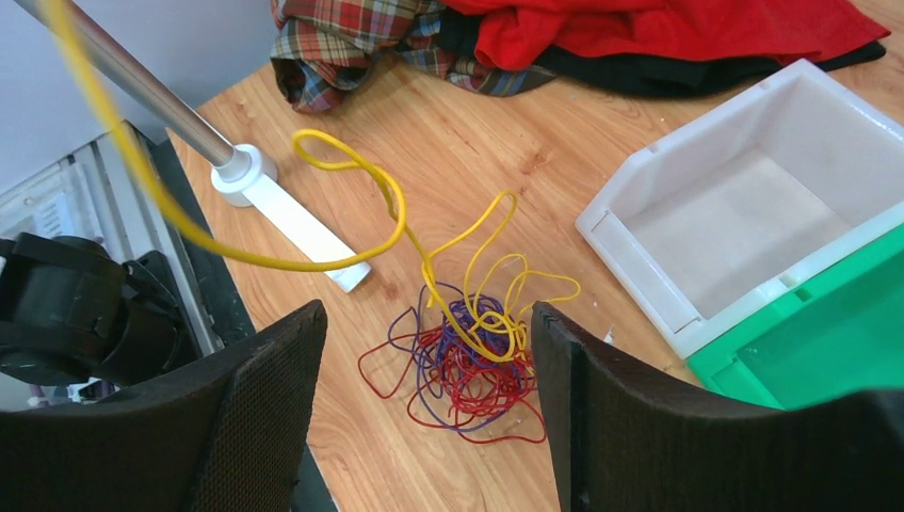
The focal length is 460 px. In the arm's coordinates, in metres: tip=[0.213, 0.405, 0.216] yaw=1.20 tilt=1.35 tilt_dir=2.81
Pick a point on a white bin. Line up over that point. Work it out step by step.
White bin: at (761, 192)
Where the gripper would land: (490, 409)
Error right in the picture ~ 0.219 m
Error up in the picture ~ 0.156 m
Picture right, in the arm's axes = (cos(yaw), sin(yaw)) = (cos(1.20), sin(1.20)) = (0.362, 0.932)
Picture up, in the arm's axes = (-sin(yaw), cos(yaw)) = (-0.932, 0.362)
Move = error right * picture right + error up * picture up = 0.219 * (0.362, 0.932) + 0.156 * (-0.932, 0.362) = (-0.066, 0.261) m
Goal = tip + move = (0.213, 0.405) + (-0.066, 0.261) = (0.147, 0.666) m
Length of the move = sqrt((-0.066)**2 + 0.261**2) = 0.269 m
Lined up before moving (within 0.02 m)? 0.269 >= 0.02, so no
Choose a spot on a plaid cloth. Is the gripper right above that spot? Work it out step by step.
Plaid cloth: at (337, 32)
Where the gripper would land: (490, 409)
Error right in the picture ~ -0.118 m
Error up in the picture ~ 0.318 m
Picture right, in the arm's axes = (cos(yaw), sin(yaw)) = (cos(1.20), sin(1.20)) = (0.362, 0.932)
Picture up, in the arm's axes = (-sin(yaw), cos(yaw)) = (-0.932, 0.362)
Move = error right * picture right + error up * picture up = -0.118 * (0.362, 0.932) + 0.318 * (-0.932, 0.362) = (-0.339, 0.005) m
Goal = tip + move = (0.213, 0.405) + (-0.339, 0.005) = (-0.126, 0.410) m
Length of the move = sqrt((-0.339)**2 + 0.005**2) = 0.339 m
Lined up (within 0.02 m)? 0.339 >= 0.02, so no
